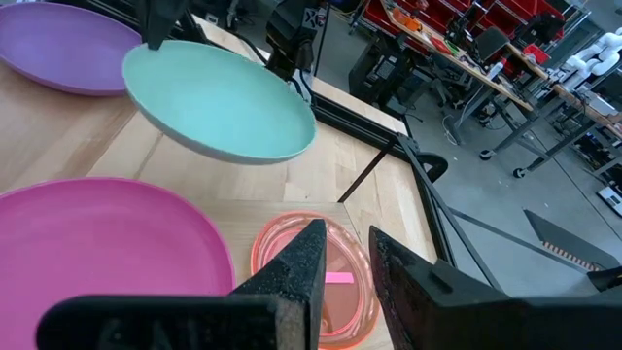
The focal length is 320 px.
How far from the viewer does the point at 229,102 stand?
347 millimetres

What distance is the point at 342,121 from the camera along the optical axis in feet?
2.150

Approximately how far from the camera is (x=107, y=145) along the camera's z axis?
369mm

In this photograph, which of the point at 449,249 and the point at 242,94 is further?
the point at 449,249

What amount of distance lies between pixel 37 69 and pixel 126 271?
318 mm

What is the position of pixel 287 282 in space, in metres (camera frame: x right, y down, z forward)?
(-0.005, 0.021, 0.064)

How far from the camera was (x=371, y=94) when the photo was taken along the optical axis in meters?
2.698

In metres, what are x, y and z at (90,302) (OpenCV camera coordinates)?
(-0.026, 0.015, 0.036)

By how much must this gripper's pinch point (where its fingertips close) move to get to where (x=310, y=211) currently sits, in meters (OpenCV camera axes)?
(-0.012, 0.025, 0.283)

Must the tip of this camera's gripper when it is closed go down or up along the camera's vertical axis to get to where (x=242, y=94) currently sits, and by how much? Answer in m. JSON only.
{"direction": "up", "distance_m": 0.113}

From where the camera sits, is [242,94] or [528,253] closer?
[242,94]

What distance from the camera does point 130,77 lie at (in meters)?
0.269

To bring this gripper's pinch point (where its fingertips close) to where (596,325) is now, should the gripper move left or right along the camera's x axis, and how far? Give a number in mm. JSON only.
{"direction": "right", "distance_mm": 22}

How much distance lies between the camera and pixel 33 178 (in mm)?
307

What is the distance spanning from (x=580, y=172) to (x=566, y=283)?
9.123ft

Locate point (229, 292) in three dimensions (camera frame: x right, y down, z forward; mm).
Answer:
(-64, 90, 245)

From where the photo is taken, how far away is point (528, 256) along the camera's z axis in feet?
7.939

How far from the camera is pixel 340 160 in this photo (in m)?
0.585

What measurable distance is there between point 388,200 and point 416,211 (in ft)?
0.228

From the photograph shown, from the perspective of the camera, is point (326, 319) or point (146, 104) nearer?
point (146, 104)

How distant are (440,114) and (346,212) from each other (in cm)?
342.8

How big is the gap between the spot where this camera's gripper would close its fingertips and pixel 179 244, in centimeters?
20.7

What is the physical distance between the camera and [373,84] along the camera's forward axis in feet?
8.762

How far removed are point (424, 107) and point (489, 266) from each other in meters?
1.859

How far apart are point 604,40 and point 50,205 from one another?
3.610 metres

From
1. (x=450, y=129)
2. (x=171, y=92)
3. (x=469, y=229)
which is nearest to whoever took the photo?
(x=171, y=92)

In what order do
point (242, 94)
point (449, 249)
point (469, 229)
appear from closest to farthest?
point (242, 94)
point (449, 249)
point (469, 229)
